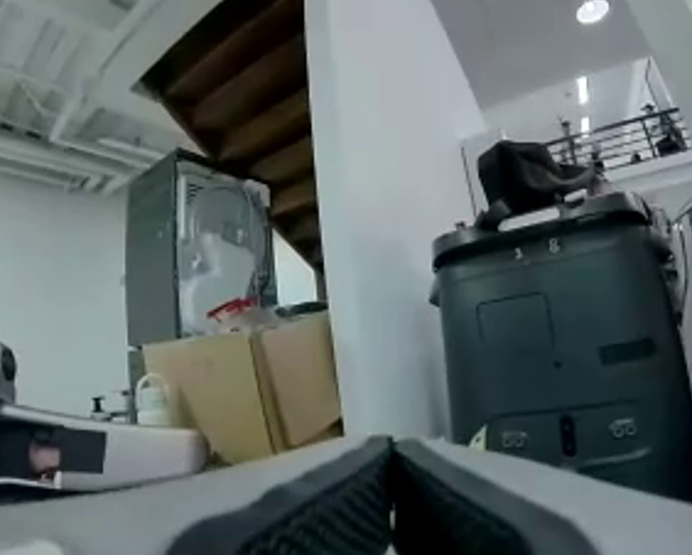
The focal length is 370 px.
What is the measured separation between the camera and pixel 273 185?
8.403 feet

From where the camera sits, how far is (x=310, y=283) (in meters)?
3.17

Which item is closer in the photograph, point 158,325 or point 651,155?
point 158,325

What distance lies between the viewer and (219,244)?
1.63 meters

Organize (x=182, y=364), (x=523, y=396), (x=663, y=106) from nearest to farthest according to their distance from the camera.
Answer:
(x=523, y=396) → (x=182, y=364) → (x=663, y=106)

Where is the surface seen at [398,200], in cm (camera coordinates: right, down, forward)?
(17.1, -25.3, 118.1)

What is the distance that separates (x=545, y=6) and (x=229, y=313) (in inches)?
240.40

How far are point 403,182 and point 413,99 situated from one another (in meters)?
0.55

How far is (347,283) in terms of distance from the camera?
2.973ft

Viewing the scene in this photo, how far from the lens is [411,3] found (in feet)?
6.42

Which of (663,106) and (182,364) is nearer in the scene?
(182,364)

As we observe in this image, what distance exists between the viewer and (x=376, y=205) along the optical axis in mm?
1047

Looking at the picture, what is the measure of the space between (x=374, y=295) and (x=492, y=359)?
0.33 metres

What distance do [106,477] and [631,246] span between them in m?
0.88

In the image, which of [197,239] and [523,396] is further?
[197,239]

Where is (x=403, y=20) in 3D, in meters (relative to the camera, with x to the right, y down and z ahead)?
(0.283, -1.368, 1.703)

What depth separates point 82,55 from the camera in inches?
71.30

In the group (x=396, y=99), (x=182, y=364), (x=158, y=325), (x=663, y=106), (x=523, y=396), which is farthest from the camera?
(x=663, y=106)

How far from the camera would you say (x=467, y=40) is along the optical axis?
16.399 feet

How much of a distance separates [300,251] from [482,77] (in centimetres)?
489.6

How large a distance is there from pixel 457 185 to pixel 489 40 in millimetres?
4776

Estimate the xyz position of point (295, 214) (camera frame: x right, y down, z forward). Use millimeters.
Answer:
(-381, -467, 2757)

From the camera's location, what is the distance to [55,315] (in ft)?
8.16
